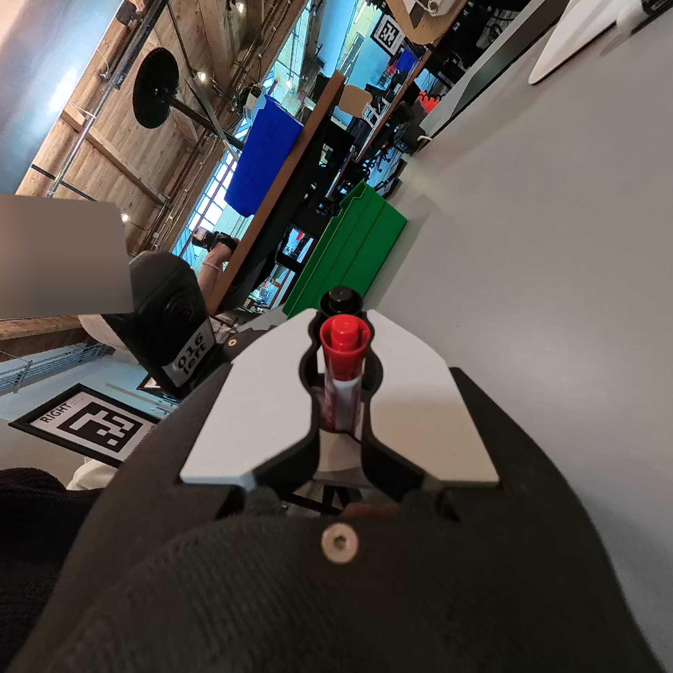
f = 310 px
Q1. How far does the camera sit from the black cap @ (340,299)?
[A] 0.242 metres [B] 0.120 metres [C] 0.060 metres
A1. [B] 0.120 metres

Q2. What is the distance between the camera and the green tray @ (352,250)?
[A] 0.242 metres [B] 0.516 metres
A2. [B] 0.516 metres

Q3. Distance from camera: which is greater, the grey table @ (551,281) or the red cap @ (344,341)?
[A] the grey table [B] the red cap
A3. [A] the grey table

